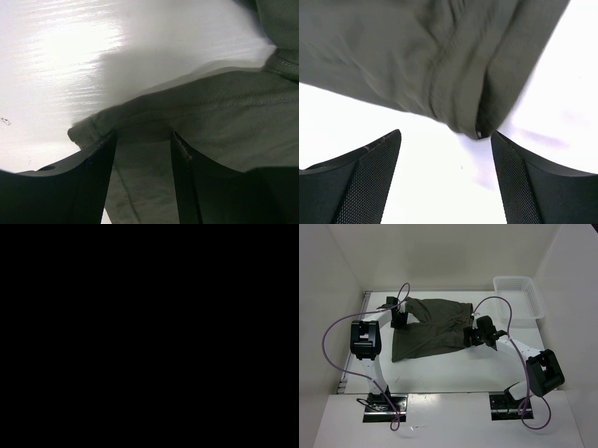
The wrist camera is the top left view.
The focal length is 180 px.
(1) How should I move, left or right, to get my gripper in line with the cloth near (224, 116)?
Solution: right
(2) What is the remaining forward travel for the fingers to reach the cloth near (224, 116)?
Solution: 0.005 meters
